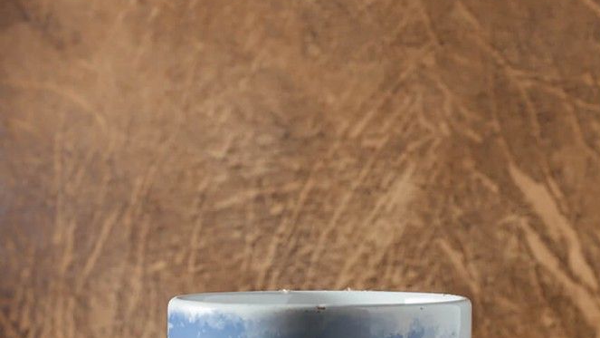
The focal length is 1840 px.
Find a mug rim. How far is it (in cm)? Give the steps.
Position in the image: (317, 299)
Edges: (170, 299), (467, 299)
Span in the image = 467 - 170 = 297 px
True span ~ 8.7 cm
Distance from the camera = focal length * true span / span in the image = 1840 * 8.7 / 297 = 53.9 cm
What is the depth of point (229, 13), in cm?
74.6
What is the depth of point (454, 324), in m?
0.488
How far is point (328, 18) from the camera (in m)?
0.746
